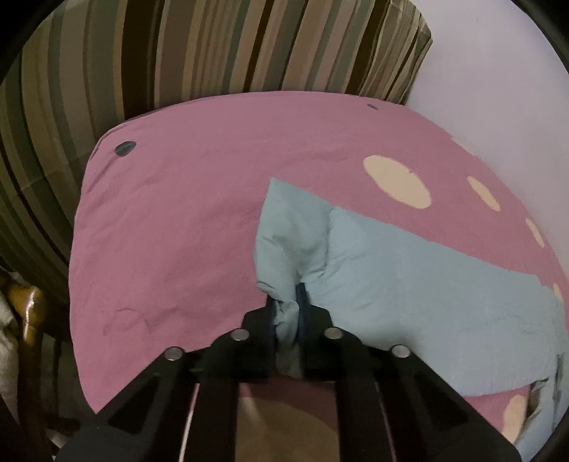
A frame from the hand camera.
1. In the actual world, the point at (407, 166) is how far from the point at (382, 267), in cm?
22.8cm
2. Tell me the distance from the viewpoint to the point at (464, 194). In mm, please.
293mm
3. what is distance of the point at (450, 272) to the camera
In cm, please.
16.8cm
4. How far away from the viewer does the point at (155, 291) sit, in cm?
12.1cm
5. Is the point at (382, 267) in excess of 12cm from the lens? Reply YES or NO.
YES
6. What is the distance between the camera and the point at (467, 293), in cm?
15.7cm
